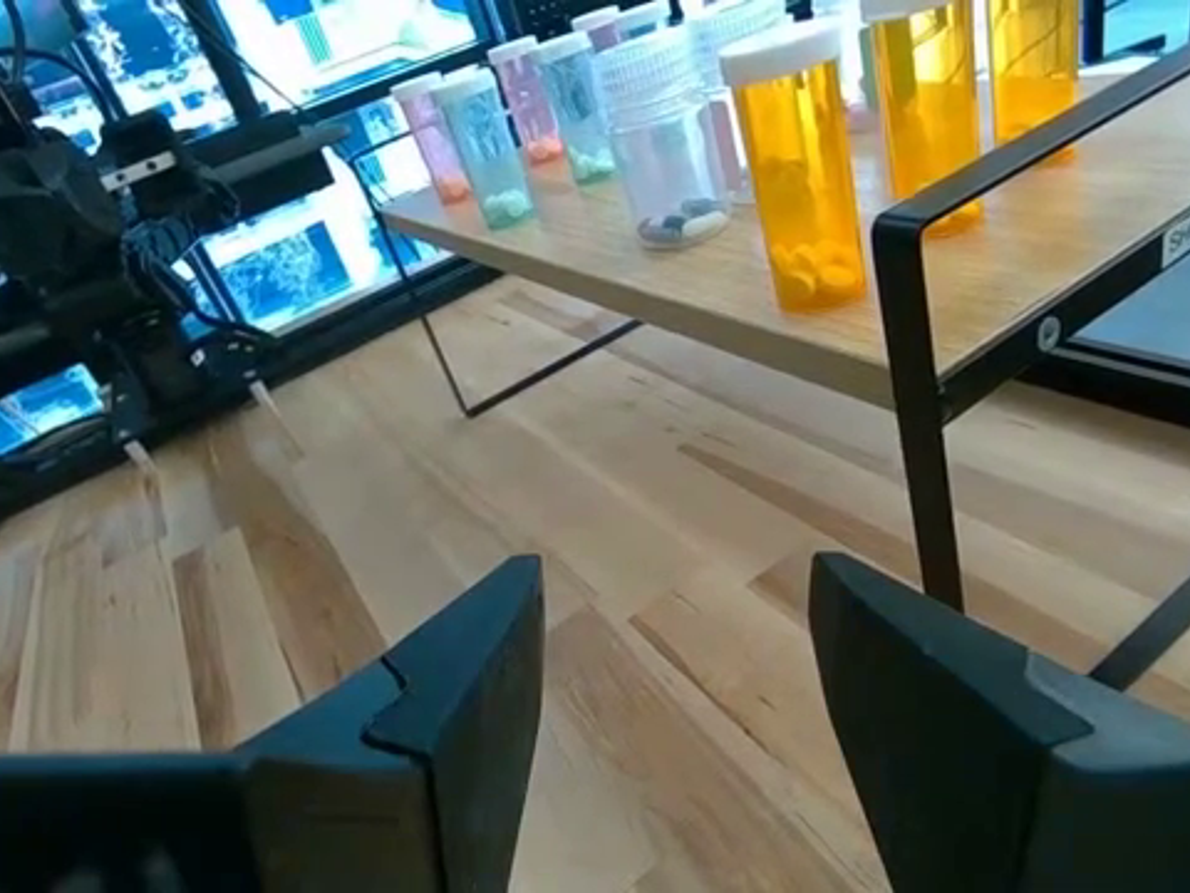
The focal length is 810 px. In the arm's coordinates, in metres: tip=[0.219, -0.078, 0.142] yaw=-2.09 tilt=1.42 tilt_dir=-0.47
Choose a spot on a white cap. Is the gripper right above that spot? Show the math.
White cap: pixel (777, 53)
Spot straight below the gripper: below the picture
Gap right in the picture ≈ 0.039 m
Gap up in the picture ≈ 0.109 m
Picture right, in the arm's axes = (cos(yaw), sin(yaw)) = (cos(-2.09), sin(-2.09)) = (-0.496, -0.868)
Picture up, in the arm's axes = (-sin(yaw), cos(yaw)) = (0.868, -0.496)
Move = gap right × picture right + gap up × picture up = 0.039 × (-0.496, -0.868) + 0.109 × (0.868, -0.496) = (0.075, -0.088) m
Goal = tip + move = (0.219, -0.078) + (0.075, -0.088) = (0.294, -0.166) m
Distance to move = √(0.075² + (-0.088)²) = 0.116 m
Lined up (within 0.02 m)? 0.116 ≥ 0.02, so no
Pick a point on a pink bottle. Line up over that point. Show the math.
Pink bottle: pixel (412, 95)
Spot straight below the gripper: below the picture
Gap right in the picture ≈ -0.100 m
Gap up in the picture ≈ 0.344 m
Picture right, in the arm's axes = (cos(yaw), sin(yaw)) = (cos(-2.09), sin(-2.09)) = (-0.496, -0.868)
Picture up, in the arm's axes = (-sin(yaw), cos(yaw)) = (0.868, -0.496)
Move = gap right × picture right + gap up × picture up = -0.100 × (-0.496, -0.868) + 0.344 × (0.868, -0.496) = (0.348, -0.084) m
Goal = tip + move = (0.219, -0.078) + (0.348, -0.084) = (0.567, -0.162) m
Distance to move = √(0.348² + (-0.084)²) = 0.358 m
Lined up before moving (within 0.02 m)? 0.358 ≥ 0.02, so no
